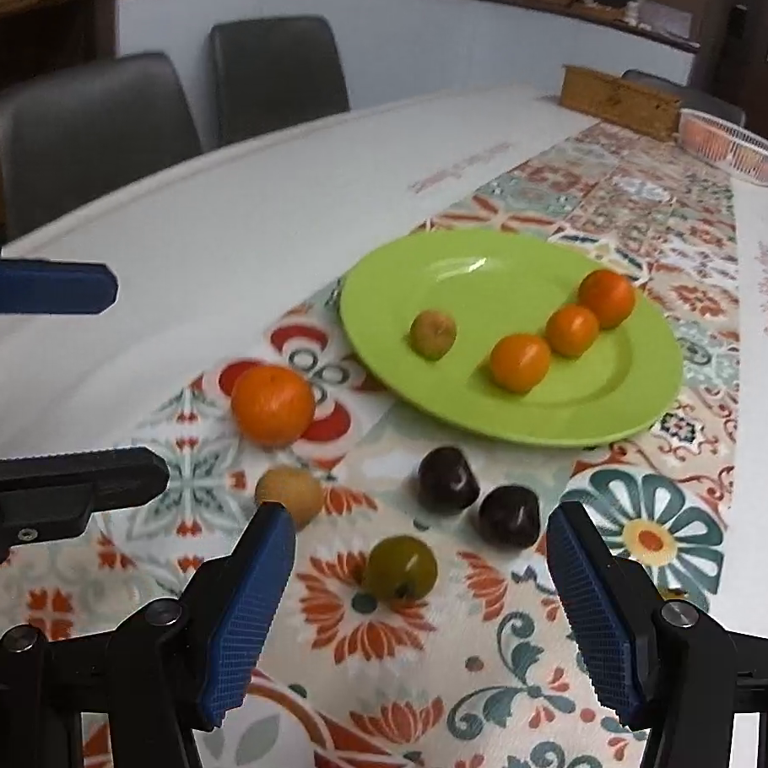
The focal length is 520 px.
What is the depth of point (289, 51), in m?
1.034
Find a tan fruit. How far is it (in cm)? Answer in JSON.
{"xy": [294, 489], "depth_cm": 20.2}
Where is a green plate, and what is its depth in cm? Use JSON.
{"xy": [500, 283], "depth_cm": 37.1}
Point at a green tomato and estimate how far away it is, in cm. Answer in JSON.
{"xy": [402, 565], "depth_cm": 18.2}
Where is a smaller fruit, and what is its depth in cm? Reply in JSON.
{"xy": [519, 363], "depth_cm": 27.1}
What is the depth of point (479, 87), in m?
1.045
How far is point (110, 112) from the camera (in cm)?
70.6
